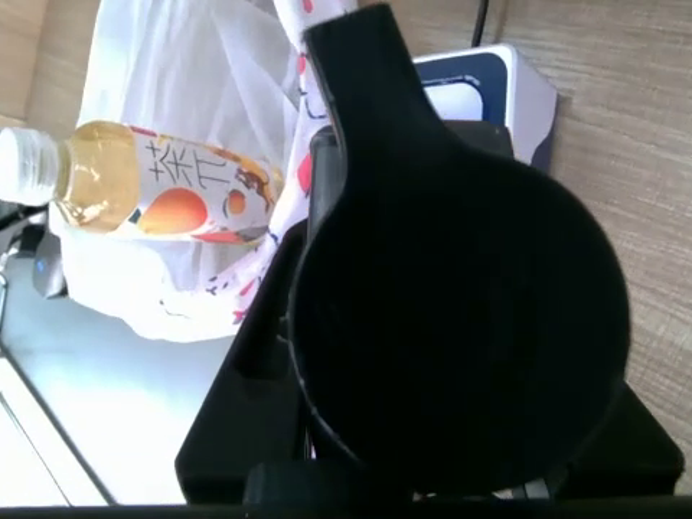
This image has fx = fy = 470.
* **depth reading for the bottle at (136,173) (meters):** 0.27
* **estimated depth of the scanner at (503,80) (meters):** 0.20
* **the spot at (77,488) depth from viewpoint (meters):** 2.01
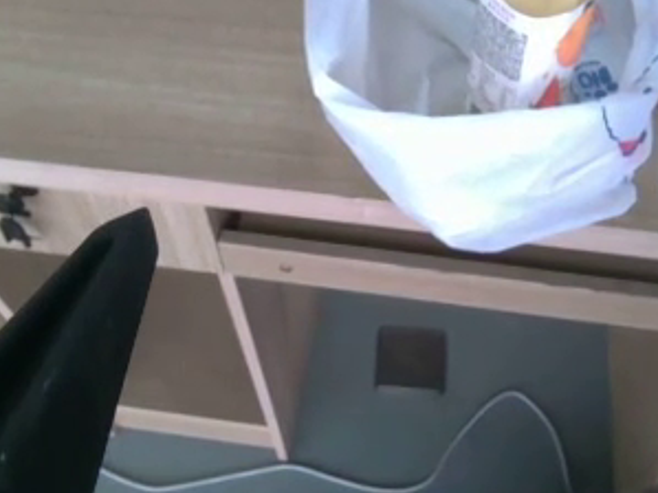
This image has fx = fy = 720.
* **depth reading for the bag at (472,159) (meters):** 0.39
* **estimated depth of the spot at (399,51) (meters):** 0.56
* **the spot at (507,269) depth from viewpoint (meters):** 0.56
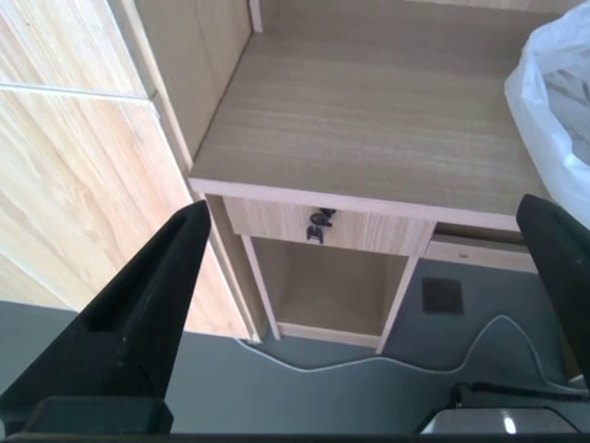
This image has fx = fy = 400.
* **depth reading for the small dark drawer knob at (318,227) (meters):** 0.53
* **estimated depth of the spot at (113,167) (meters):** 0.52
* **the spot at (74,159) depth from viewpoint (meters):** 0.52
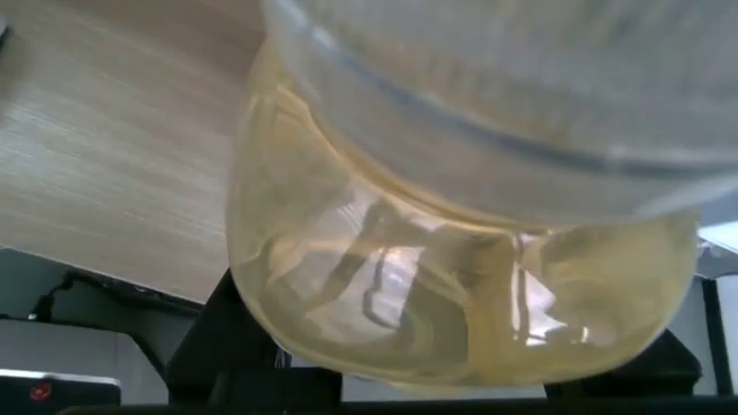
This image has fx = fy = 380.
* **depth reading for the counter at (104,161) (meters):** 0.40
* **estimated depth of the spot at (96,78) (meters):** 0.42
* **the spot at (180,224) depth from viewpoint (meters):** 0.41
